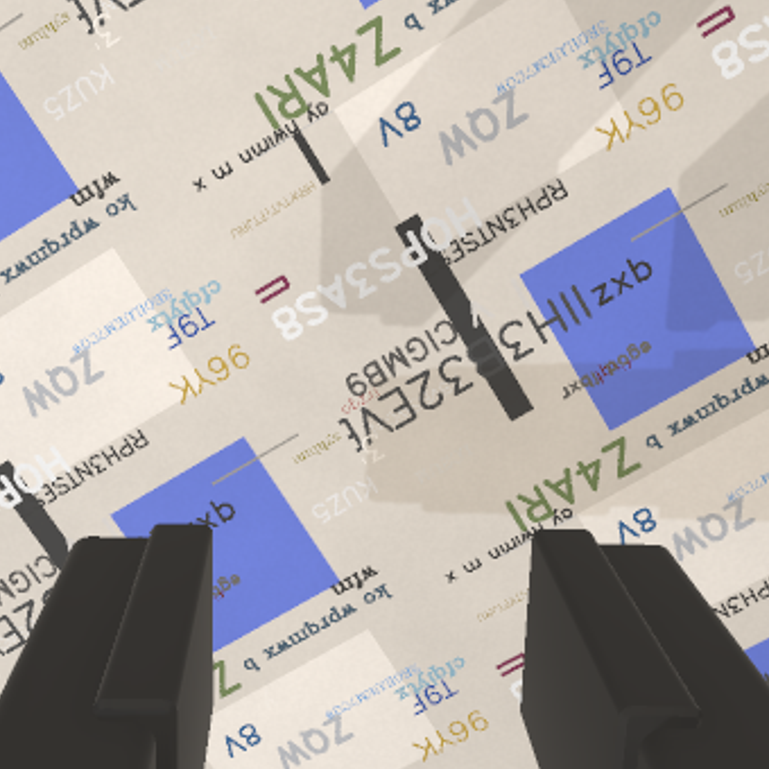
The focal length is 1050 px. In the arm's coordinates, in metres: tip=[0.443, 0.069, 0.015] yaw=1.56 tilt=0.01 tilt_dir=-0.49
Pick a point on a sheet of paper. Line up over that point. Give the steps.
Sheet of paper: at (317, 245)
Where the gripper would land: (350, 442)
Gap right in the picture ≈ -0.005 m
Gap up in the picture ≈ 0.032 m
Picture right, in the arm's axes = (cos(yaw), sin(yaw)) = (cos(1.56), sin(1.56)) = (0.011, 1.000)
Picture up, in the arm's axes = (-sin(yaw), cos(yaw)) = (-1.000, 0.011)
Move = gap right × picture right + gap up × picture up = -0.005 × (0.011, 1.000) + 0.032 × (-1.000, 0.011) = (-0.032, -0.005) m
New position = tip + move = (0.443, 0.069) + (-0.032, -0.005) = (0.411, 0.064) m
Length of the move = √((-0.032)² + (-0.005)²) = 0.032 m
Lined up before moving (within 0.02 m)? 0.032 ≥ 0.02, so no
